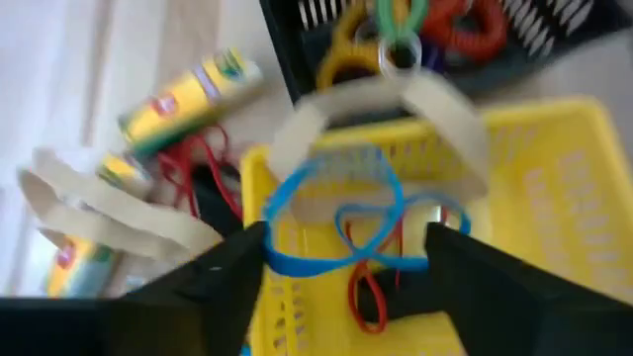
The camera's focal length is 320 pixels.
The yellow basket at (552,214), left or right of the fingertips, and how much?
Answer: To be in line with the yellow basket, the fingertips should slide 10.4 cm right.
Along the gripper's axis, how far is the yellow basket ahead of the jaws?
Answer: To be level with the yellow basket, the gripper must still advance 4.3 cm.
